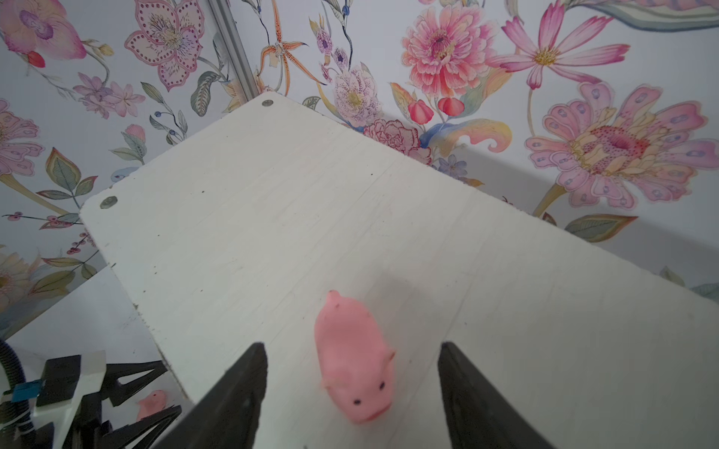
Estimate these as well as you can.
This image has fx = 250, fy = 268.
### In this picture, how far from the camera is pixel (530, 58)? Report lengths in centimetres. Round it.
Its depth is about 28cm.

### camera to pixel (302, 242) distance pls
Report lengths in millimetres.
That's 166mm.

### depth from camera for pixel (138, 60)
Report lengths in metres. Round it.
Pixel (138, 60) sits about 0.50m away.

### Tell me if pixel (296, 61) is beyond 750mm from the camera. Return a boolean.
False

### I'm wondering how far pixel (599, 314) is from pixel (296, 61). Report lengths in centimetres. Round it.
Around 57cm.

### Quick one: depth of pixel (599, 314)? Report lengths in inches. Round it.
Pixel (599, 314) sits about 5in away.

